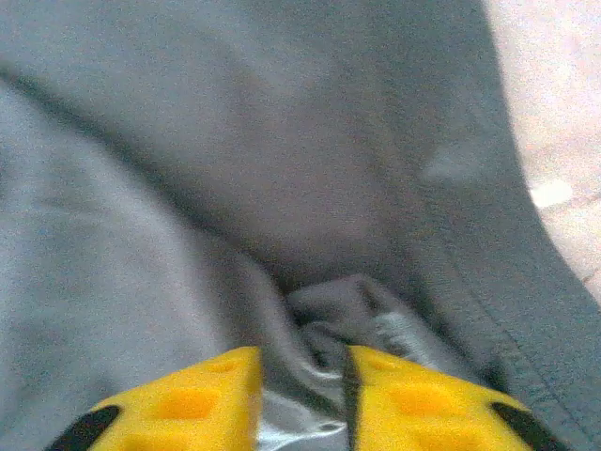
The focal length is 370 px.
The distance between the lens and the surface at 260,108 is 101 mm.
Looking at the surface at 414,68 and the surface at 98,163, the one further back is the surface at 98,163.
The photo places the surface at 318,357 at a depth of 108 mm.
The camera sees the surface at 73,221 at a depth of 121 mm.
